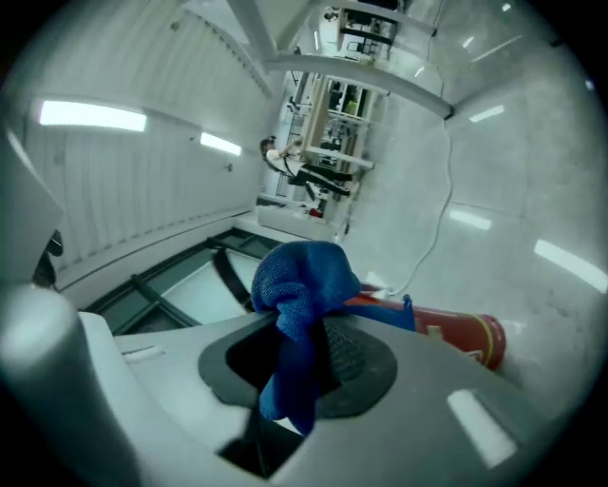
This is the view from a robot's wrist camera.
Q: Of the surface at [212, 319] and the surface at [264, 237], which one is farther from the camera?
A: the surface at [264, 237]
Q: What's the z-distance of the surface at [312, 169] from the camera?
A: about 5.9ft
Q: From where this photo was taken, how far away is the surface at [232, 222]?
A: about 11.1ft
Q: I want to know how far the surface at [290, 164] is from the camera.
A: about 5.8ft
Q: Distance of the surface at [190, 291] from the lens?
A: about 5.3ft
Q: Distance, the surface at [207, 272] to the surface at [290, 164]?
A: about 6.8ft
Q: what depth is the surface at [207, 272] at
A: about 6.7ft
Q: How far is the surface at [212, 319] from the surface at [190, 291]?
A: about 1.9ft
